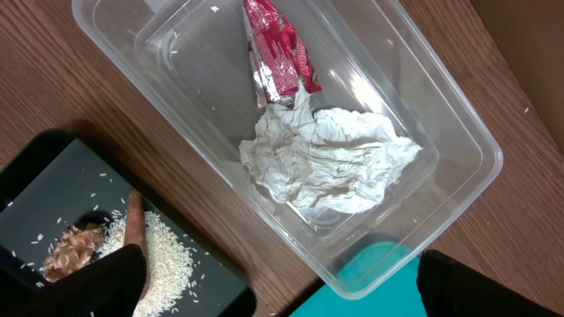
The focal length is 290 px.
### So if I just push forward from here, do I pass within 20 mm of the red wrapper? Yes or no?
no

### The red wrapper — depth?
Approximately 272 mm.

